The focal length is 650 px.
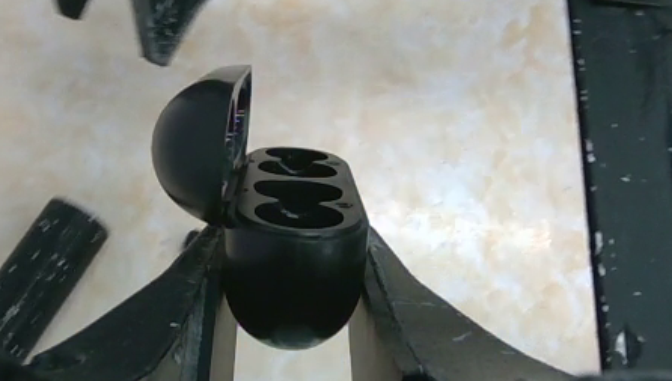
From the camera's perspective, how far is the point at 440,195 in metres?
0.423

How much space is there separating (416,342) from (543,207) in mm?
369

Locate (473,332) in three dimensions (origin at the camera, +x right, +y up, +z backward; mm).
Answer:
(18, -19, -89)

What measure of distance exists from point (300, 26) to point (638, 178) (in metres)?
0.250

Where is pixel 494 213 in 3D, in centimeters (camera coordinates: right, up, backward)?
(10.0, -1.4, -42.4)

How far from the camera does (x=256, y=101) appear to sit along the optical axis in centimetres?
42.9

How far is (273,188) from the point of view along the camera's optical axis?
0.113m

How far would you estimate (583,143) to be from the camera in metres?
0.454

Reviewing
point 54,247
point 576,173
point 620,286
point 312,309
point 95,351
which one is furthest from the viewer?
point 576,173

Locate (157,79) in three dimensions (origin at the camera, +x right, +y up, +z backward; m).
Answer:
(-0.119, 0.074, -0.424)

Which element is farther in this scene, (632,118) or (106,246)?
(632,118)

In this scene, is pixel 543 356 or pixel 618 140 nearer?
pixel 543 356

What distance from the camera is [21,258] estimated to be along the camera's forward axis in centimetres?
33.8

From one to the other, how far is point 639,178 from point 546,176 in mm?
63

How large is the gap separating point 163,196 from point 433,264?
0.559 ft

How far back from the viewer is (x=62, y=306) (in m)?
0.364

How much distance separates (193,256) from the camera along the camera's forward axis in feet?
0.385

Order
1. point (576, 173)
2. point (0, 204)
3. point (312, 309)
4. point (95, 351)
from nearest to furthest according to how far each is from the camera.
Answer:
point (95, 351) → point (312, 309) → point (0, 204) → point (576, 173)

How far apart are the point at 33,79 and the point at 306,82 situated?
0.180 meters

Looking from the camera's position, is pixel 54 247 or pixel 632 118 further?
pixel 632 118

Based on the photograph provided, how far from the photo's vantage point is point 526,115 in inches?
17.87

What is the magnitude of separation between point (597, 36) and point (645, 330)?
21.1 cm

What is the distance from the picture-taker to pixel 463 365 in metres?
0.075
